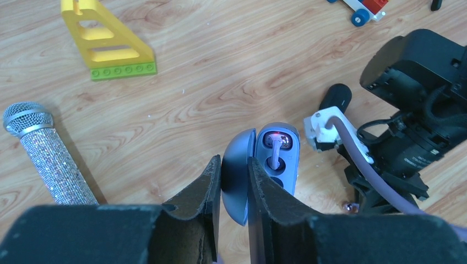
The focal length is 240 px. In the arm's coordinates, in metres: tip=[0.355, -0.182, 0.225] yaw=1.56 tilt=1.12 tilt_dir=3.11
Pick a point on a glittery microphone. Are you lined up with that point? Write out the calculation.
Glittery microphone: pixel (28, 122)
Where the gripper would land if lowered straight down: (235, 162)
Offset right in the picture ≈ -0.257 m
Offset up in the picture ≈ 0.062 m
Picture right, in the arm's axes = (cos(yaw), sin(yaw)) = (cos(1.56), sin(1.56)) = (0.011, 1.000)
Picture up, in the arm's axes = (-sin(yaw), cos(yaw)) = (-1.000, 0.011)
Move = offset right × picture right + offset up × picture up = -0.257 × (0.011, 1.000) + 0.062 × (-1.000, 0.011) = (-0.065, -0.256) m
Goal = tip + move = (0.355, -0.182) + (-0.065, -0.256) = (0.290, -0.438) m
Length of the move = √((-0.065)² + (-0.256)²) = 0.264 m
Lined up (within 0.02 m)? 0.264 ≥ 0.02, so no
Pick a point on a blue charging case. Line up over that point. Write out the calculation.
Blue charging case: pixel (245, 147)
Where the gripper would land if lowered straight down: (235, 162)
Offset right in the picture ≈ 0.004 m
Offset up in the picture ≈ 0.005 m
Picture right, in the arm's axes = (cos(yaw), sin(yaw)) = (cos(1.56), sin(1.56)) = (0.011, 1.000)
Picture up, in the arm's axes = (-sin(yaw), cos(yaw)) = (-1.000, 0.011)
Move = offset right × picture right + offset up × picture up = 0.004 × (0.011, 1.000) + 0.005 × (-1.000, 0.011) = (-0.005, 0.004) m
Goal = tip + move = (0.355, -0.182) + (-0.005, 0.004) = (0.350, -0.178) m
Length of the move = √((-0.005)² + 0.004²) = 0.006 m
Lined up already (within 0.02 m)? 0.006 < 0.02, so yes
